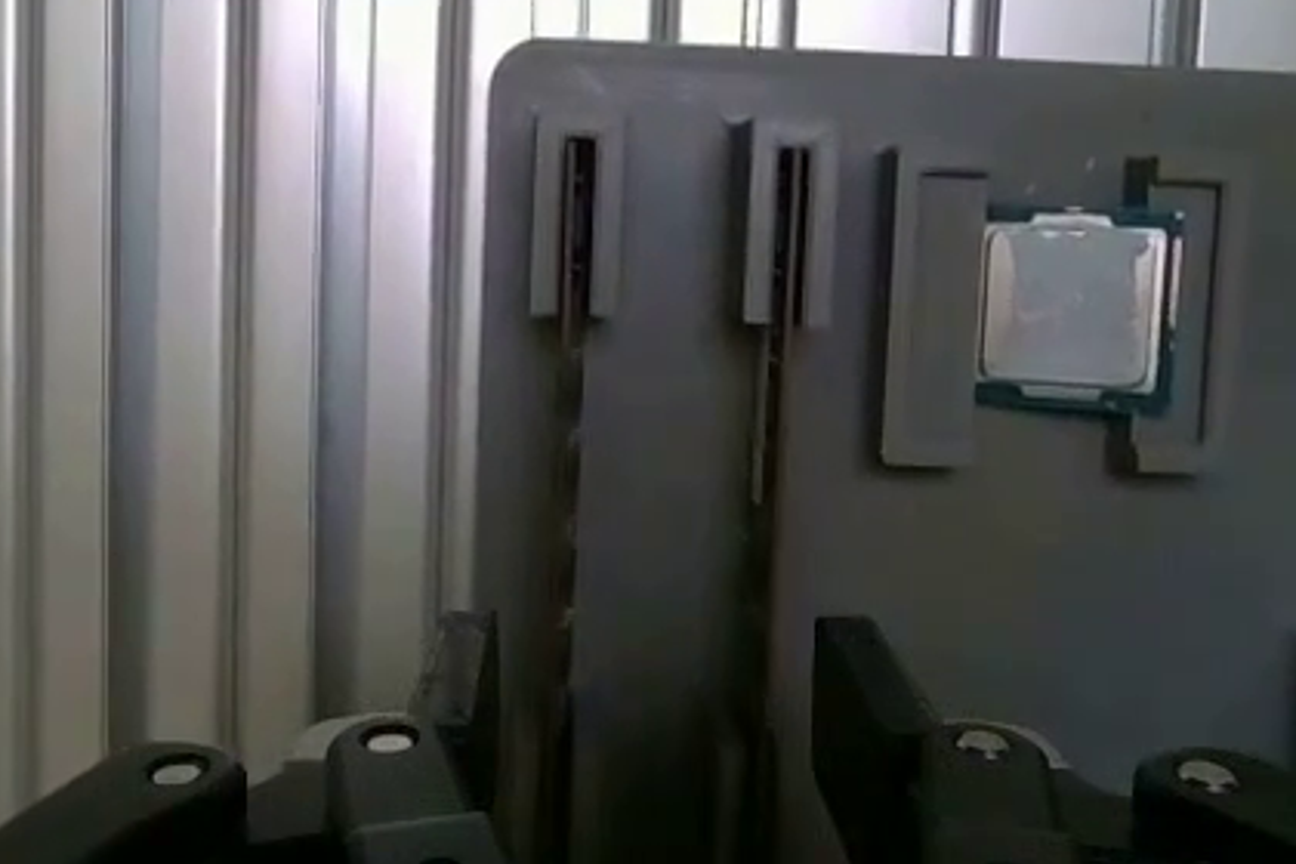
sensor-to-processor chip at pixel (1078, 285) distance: 0.219 metres
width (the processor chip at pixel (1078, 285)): 0.033 metres
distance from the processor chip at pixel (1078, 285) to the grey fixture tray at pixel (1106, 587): 0.060 metres
